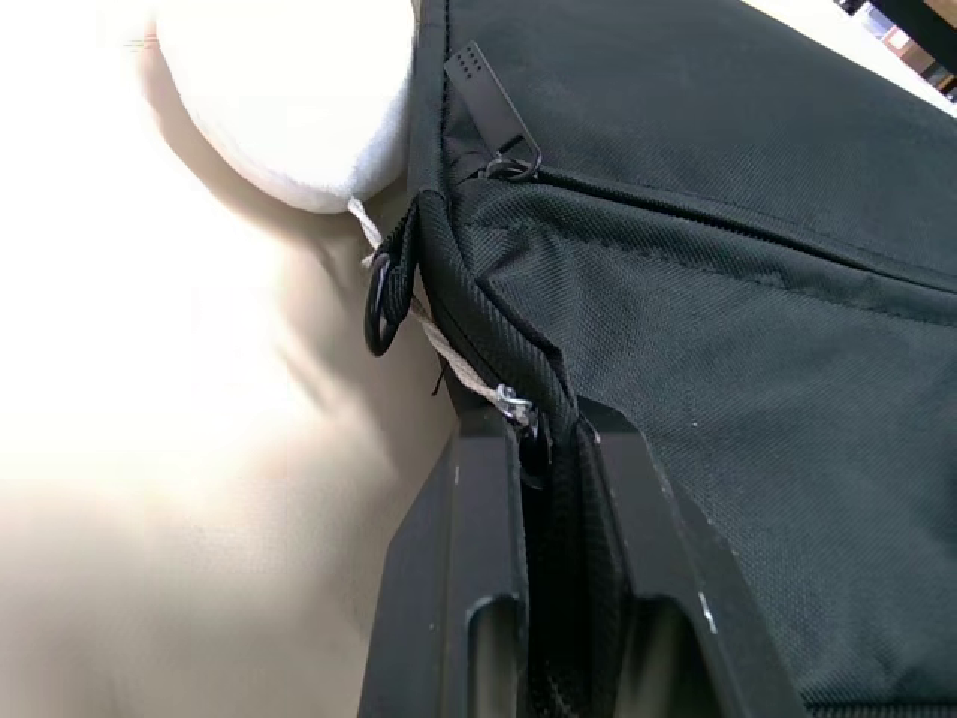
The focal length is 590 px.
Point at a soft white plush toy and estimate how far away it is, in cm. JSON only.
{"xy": [293, 86], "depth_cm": 12.8}
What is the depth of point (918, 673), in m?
0.112
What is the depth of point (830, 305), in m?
0.144
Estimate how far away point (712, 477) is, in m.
0.114
